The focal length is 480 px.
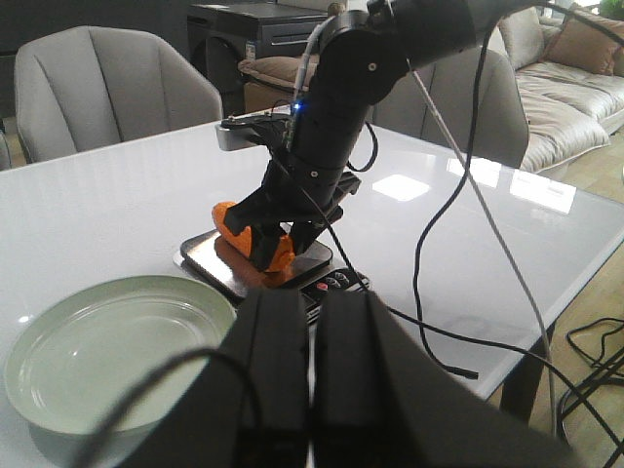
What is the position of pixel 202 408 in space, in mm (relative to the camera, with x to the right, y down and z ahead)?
(-16, 28, 69)

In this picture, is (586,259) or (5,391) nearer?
(5,391)

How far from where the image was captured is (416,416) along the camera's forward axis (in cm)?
6.5

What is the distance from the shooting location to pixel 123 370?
0.433m

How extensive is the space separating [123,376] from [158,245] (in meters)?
0.229

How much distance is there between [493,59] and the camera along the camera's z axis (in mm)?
1133

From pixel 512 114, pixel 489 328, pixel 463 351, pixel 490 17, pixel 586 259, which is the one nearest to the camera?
pixel 490 17

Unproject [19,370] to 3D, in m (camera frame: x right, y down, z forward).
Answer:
(-0.250, 0.135, 0.411)

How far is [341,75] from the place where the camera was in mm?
361

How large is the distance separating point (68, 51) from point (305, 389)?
4.148ft

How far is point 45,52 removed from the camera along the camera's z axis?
3.574ft

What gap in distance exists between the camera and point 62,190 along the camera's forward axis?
2.480ft

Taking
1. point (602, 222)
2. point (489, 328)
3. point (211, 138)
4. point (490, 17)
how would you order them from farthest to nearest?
point (211, 138)
point (602, 222)
point (489, 328)
point (490, 17)

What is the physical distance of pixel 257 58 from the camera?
2095 mm

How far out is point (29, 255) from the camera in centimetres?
59.8

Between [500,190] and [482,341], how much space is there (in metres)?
0.391

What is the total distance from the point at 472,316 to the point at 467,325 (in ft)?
0.057

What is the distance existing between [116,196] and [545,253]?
2.061ft

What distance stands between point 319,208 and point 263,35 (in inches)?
71.75

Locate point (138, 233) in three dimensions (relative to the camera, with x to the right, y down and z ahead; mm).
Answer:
(-236, 29, 651)

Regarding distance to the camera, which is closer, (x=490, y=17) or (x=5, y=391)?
(x=490, y=17)

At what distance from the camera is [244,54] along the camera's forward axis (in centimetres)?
214.0

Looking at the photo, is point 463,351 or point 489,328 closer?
point 463,351
